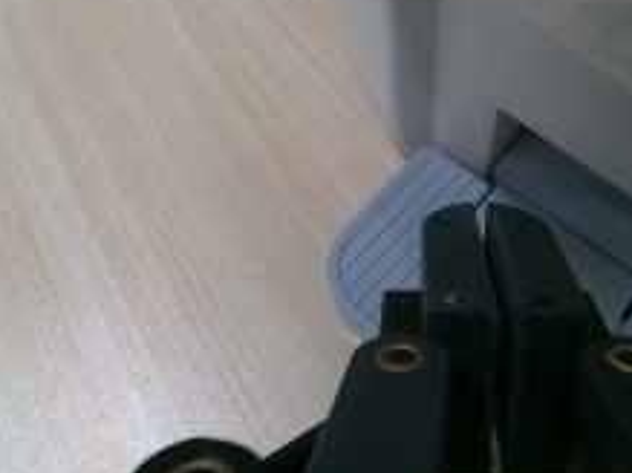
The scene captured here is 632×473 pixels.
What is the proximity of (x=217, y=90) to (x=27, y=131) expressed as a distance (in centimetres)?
4.3

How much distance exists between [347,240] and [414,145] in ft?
0.121

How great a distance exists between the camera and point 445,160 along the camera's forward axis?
0.342 ft

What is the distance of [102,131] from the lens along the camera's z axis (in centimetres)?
15.2

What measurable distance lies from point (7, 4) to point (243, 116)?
0.075m

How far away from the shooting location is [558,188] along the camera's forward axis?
3.55 inches

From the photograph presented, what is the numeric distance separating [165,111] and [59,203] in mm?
31

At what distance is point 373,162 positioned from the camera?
14.0cm

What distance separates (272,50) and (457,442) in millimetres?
114

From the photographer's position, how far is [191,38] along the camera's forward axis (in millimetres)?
163

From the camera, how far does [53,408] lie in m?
0.123

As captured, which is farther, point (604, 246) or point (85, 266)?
point (85, 266)

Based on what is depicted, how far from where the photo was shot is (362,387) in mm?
63

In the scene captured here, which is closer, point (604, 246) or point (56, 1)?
point (604, 246)

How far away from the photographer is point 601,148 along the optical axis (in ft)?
0.291

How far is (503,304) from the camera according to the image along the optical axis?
76 millimetres

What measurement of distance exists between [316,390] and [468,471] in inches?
1.91

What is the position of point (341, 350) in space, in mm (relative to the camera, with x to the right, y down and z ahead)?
(5, 22, 121)

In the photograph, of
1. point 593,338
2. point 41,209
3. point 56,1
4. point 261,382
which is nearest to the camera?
point 593,338

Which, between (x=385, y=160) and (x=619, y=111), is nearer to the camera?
(x=619, y=111)

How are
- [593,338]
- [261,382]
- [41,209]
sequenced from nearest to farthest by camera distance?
[593,338], [261,382], [41,209]

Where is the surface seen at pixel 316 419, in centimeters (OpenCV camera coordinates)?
(0.1, 3.3, 11.6)

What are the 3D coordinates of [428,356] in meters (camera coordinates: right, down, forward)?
(0.012, 0.013, 0.066)
